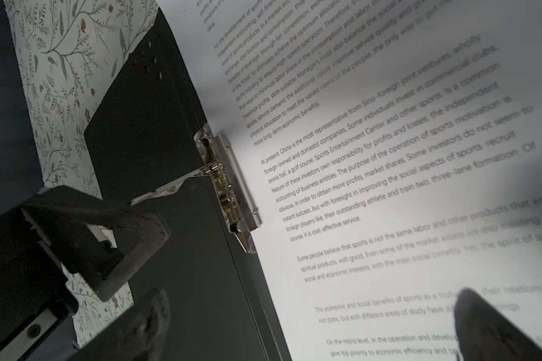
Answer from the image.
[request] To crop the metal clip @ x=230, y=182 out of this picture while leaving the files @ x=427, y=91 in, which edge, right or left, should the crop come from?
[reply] Left
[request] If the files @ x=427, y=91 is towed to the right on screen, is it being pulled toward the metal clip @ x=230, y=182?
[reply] No
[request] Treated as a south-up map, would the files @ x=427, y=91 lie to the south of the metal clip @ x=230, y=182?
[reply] Yes
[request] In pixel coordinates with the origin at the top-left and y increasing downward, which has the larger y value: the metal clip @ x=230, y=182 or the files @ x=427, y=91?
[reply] The metal clip
